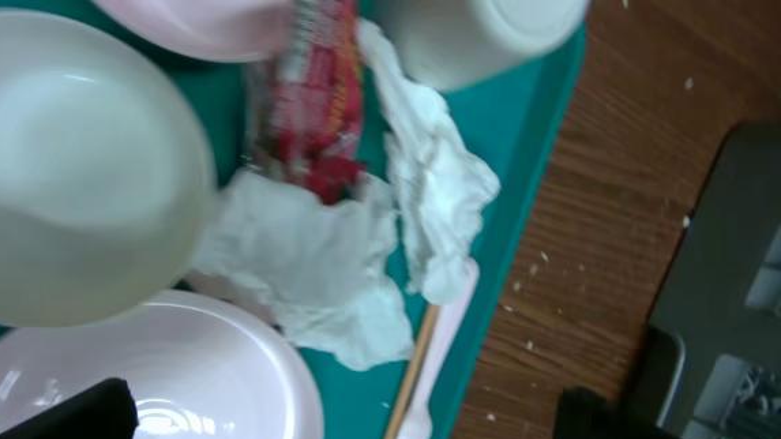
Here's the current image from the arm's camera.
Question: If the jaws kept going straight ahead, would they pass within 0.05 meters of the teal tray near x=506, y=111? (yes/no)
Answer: No

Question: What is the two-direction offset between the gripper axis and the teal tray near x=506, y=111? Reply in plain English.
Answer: The in-plane displacement from the gripper axis to the teal tray near x=506, y=111 amounts to 3.8 inches to the right and 1.1 inches up.

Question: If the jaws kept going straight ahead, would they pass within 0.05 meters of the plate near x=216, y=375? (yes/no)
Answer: No

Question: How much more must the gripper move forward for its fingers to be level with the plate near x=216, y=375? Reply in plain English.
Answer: The remaining forward travel before the fingers are even with the plate near x=216, y=375 is 4.8 inches.

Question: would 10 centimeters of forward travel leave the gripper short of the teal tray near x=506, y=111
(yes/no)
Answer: Yes

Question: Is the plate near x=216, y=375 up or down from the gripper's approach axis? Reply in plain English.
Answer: To aim directly at the plate near x=216, y=375, the end effector must shift, in its own frame, down.

